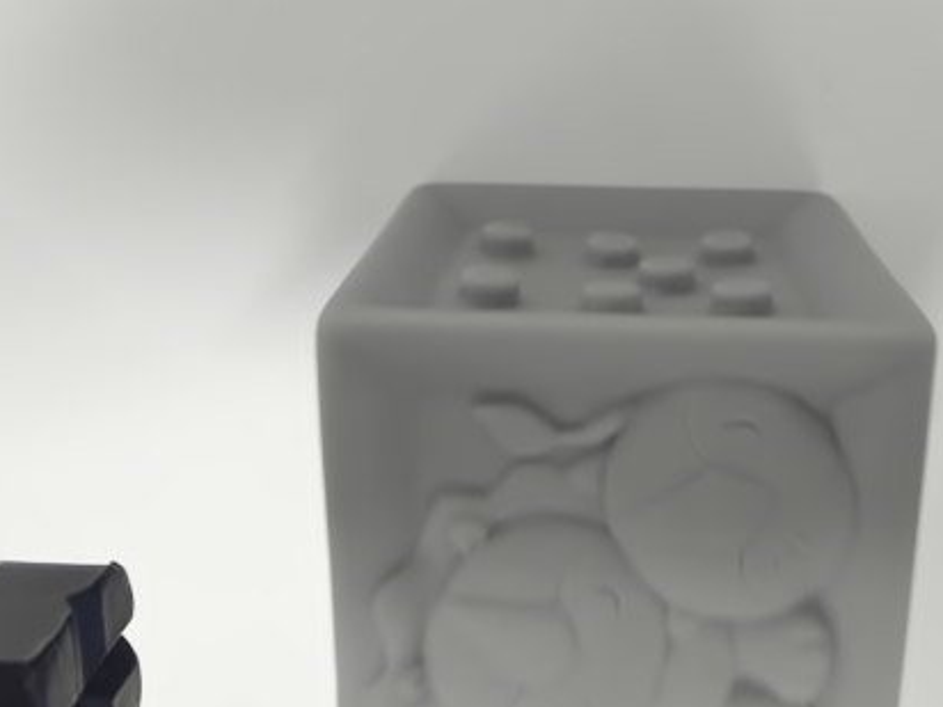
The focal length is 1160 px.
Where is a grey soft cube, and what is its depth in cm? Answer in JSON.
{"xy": [623, 415], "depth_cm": 10.5}
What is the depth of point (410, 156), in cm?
14.5
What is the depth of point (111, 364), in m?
0.154
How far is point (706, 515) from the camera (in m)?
0.108
